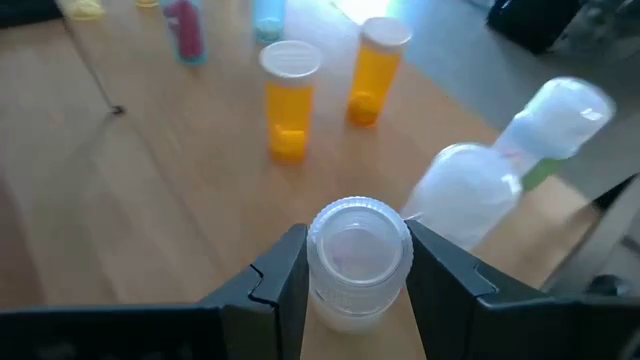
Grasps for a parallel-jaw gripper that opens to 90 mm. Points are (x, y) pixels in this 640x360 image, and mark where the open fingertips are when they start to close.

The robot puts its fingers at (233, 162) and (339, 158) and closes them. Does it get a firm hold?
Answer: No

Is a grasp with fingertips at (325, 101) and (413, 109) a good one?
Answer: No

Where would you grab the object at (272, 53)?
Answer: [[242, 107], [337, 112]]

